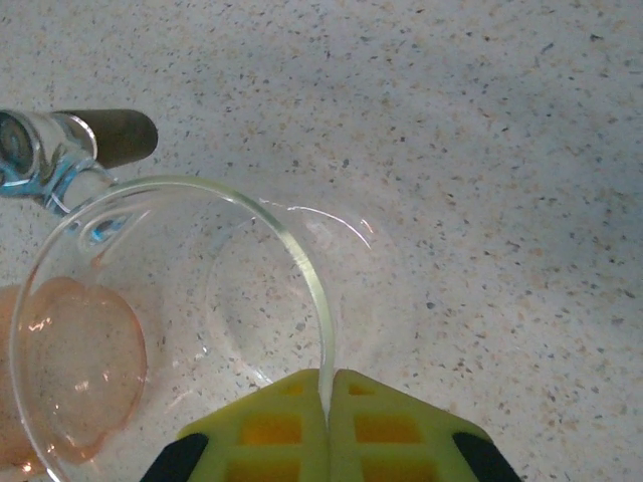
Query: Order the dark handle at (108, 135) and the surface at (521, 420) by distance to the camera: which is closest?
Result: The dark handle at (108, 135)
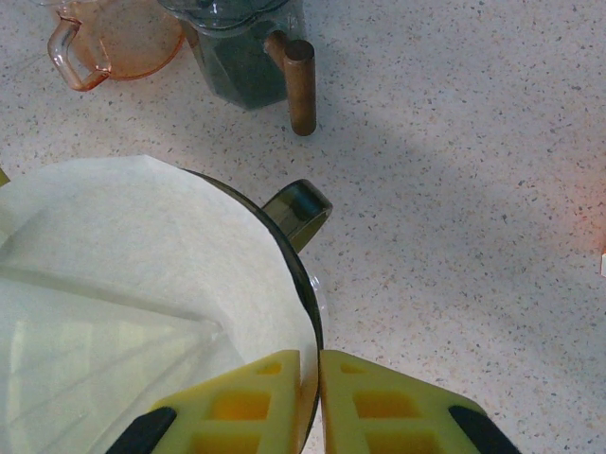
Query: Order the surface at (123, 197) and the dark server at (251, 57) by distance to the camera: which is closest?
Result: The surface at (123, 197)
